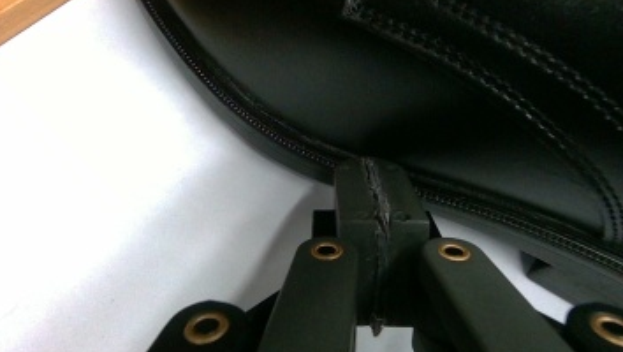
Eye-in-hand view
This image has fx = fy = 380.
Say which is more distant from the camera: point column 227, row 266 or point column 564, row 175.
point column 227, row 266

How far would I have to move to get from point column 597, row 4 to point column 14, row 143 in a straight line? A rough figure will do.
7 inches

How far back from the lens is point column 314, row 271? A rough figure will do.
3 inches

